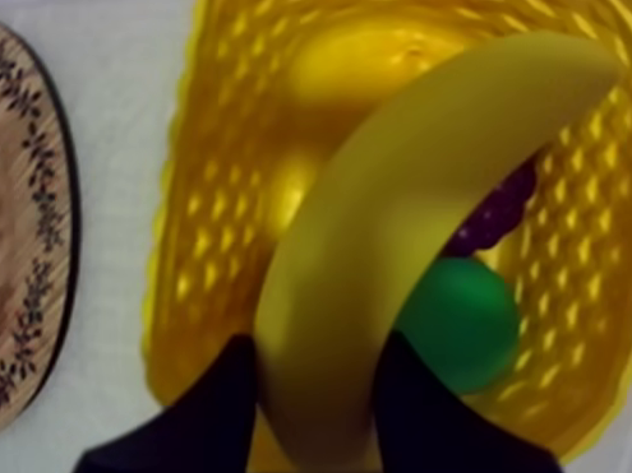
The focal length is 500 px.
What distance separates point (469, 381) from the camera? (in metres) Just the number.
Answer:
0.210
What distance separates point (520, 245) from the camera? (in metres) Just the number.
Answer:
0.244
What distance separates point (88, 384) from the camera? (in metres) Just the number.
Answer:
0.274
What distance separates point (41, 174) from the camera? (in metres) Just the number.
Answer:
0.261
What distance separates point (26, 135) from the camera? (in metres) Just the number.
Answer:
0.262
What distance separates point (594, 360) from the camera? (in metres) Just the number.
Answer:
0.174
